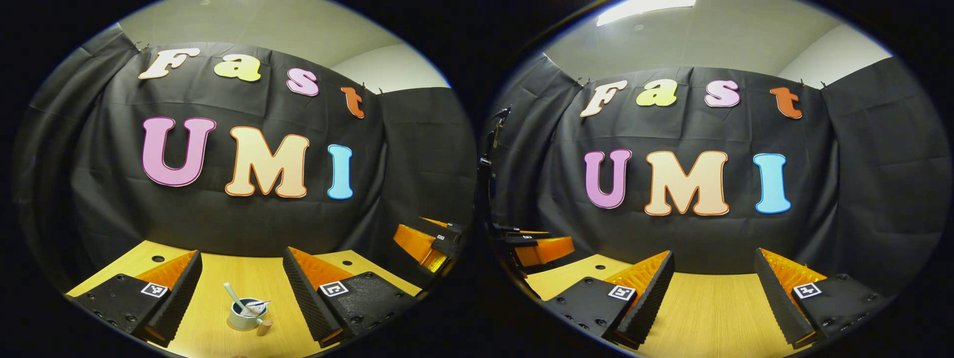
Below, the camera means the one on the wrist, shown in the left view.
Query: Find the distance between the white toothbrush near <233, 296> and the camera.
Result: 9.5 inches
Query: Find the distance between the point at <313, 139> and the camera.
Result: 24.9 inches
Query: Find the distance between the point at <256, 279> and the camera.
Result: 17.6 inches
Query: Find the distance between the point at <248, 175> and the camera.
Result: 23.7 inches
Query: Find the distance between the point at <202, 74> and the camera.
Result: 24.0 inches
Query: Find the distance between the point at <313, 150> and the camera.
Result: 25.0 inches
